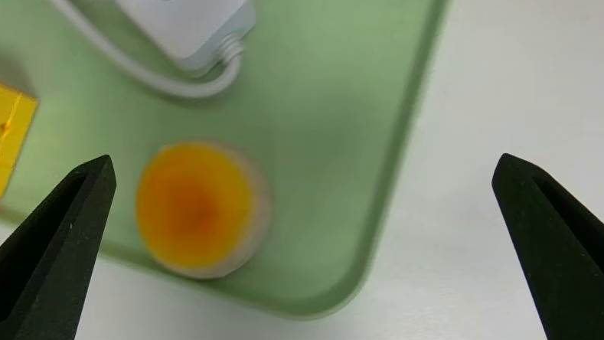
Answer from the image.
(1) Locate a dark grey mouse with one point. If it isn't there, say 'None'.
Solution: None
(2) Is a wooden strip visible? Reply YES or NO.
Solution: NO
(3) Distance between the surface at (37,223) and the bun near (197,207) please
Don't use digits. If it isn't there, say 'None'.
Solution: one hundred twenty-two millimetres
